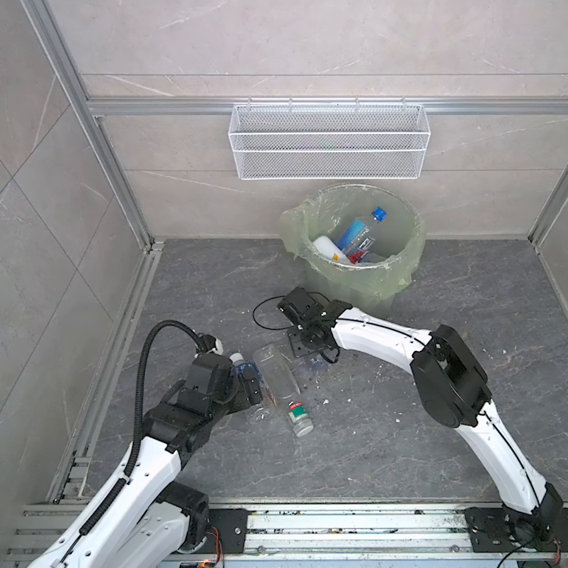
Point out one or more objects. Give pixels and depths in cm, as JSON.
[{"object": "white wire mesh shelf", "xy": [266, 147], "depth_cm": 95.2}]
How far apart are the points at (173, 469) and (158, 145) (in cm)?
78.5
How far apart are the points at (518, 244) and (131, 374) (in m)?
1.12
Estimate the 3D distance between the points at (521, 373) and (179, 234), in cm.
101.3
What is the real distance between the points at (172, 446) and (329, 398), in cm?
44.2
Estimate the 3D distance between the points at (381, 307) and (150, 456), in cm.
58.9
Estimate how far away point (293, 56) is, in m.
0.85
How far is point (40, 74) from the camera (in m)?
0.82
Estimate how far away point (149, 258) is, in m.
1.22
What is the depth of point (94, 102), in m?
0.92
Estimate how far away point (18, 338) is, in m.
0.76
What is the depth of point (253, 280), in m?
1.13
